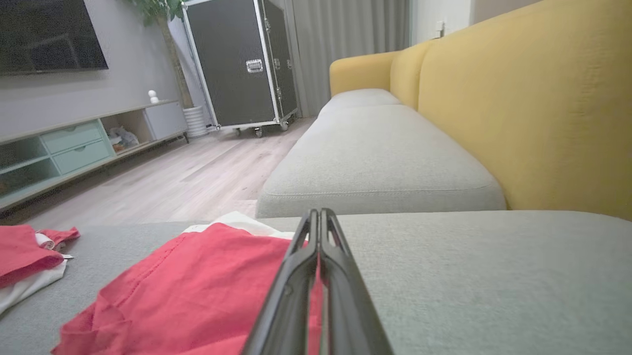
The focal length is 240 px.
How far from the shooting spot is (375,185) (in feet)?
1.730

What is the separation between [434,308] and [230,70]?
268.1cm

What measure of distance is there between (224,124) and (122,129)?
0.925 m

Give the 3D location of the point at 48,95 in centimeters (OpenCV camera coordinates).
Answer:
(-207.8, -79.0, 178.0)

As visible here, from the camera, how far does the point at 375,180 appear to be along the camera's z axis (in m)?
0.536

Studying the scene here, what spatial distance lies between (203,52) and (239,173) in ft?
4.767

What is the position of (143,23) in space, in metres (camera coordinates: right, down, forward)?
(-1.935, -1.956, 2.632)

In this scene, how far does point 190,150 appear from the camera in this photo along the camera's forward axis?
2521 millimetres

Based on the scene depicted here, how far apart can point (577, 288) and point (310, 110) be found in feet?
11.704

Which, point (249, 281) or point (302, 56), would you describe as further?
point (302, 56)

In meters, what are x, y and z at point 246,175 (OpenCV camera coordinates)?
(-0.477, -0.150, 1.663)

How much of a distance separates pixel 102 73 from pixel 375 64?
101.65 inches

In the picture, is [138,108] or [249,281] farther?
[138,108]

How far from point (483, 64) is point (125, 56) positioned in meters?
3.197

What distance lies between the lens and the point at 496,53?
56.5 centimetres

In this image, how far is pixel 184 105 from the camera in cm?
307.0

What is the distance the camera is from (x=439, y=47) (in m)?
1.043

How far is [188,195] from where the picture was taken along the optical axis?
1474 millimetres

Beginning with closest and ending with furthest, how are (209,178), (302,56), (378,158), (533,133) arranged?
1. (533,133)
2. (378,158)
3. (209,178)
4. (302,56)

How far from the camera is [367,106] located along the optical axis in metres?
1.461

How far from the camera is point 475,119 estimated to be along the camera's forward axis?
66.7 cm

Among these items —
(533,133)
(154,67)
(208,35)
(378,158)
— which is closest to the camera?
(533,133)

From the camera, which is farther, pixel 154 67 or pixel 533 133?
pixel 154 67
